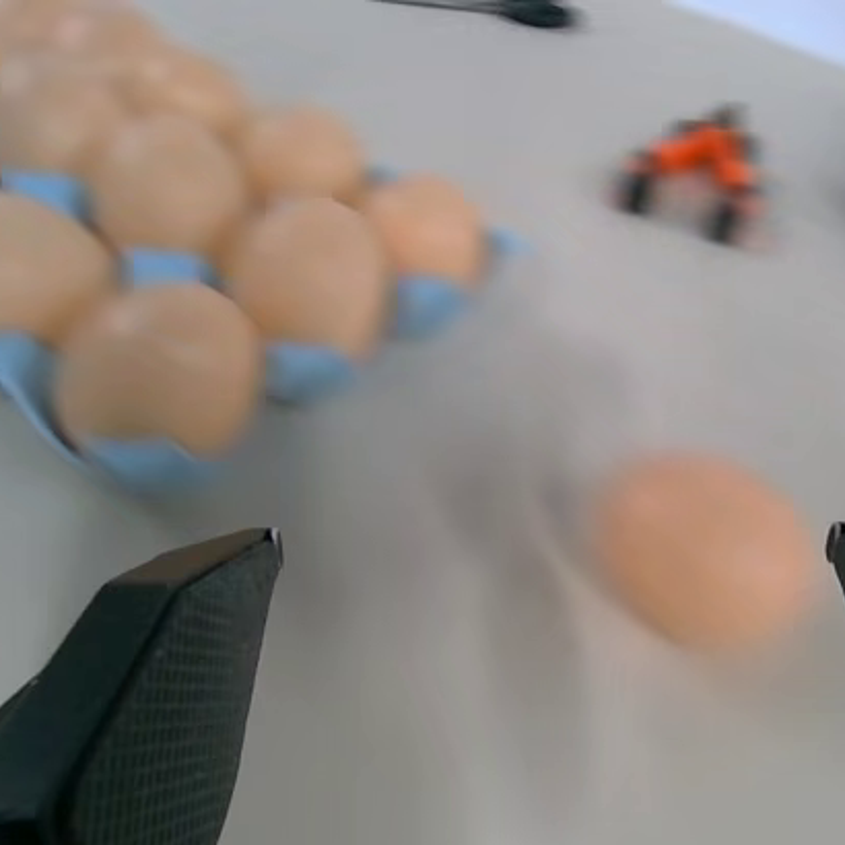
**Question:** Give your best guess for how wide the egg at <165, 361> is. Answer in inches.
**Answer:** 1.7 inches

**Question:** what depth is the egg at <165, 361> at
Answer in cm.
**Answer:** 17.8 centimetres

